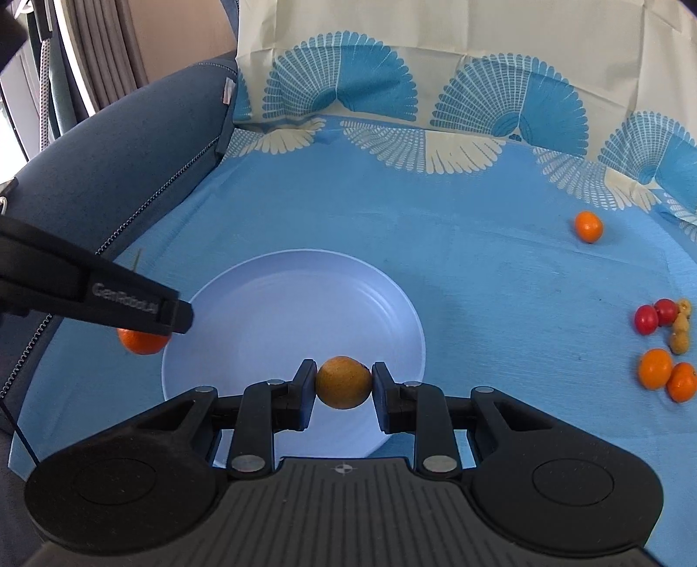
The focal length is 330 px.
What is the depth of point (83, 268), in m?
0.093
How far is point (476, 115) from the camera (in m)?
0.426
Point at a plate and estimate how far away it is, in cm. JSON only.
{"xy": [279, 309], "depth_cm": 26.8}
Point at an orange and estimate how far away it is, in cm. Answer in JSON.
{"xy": [589, 227], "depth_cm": 29.3}
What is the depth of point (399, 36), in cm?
37.5
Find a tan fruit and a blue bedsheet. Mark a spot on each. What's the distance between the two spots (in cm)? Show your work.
Tan fruit: pixel (342, 382), depth ≈ 12.2 cm
Blue bedsheet: pixel (526, 309), depth ≈ 25.8 cm
Difference across the image ≈ 16.2 cm
Depth difference = 25.8 − 12.2 = 13.6 cm
Total distance = √(difference across the image² + depth difference²) = √(16.2² + 13.6²) = 21.2 cm
